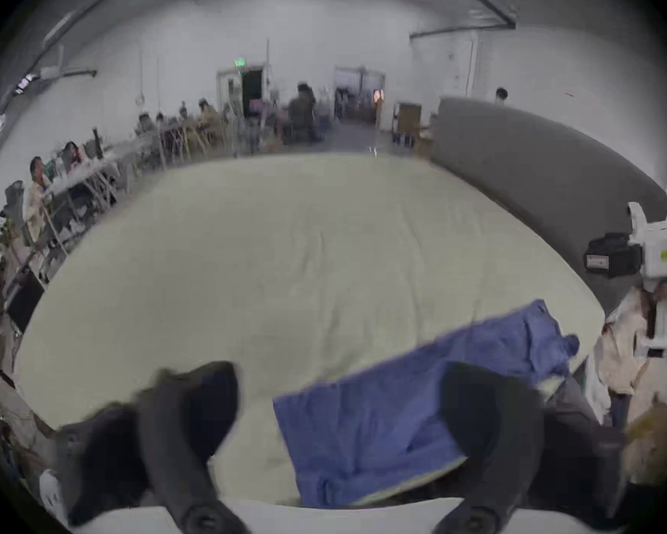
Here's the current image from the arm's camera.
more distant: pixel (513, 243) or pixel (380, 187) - pixel (380, 187)
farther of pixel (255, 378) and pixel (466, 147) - pixel (466, 147)
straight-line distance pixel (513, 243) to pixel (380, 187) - 59.8 centimeters
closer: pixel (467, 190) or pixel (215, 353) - pixel (215, 353)
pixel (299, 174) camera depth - 96.2 centimeters
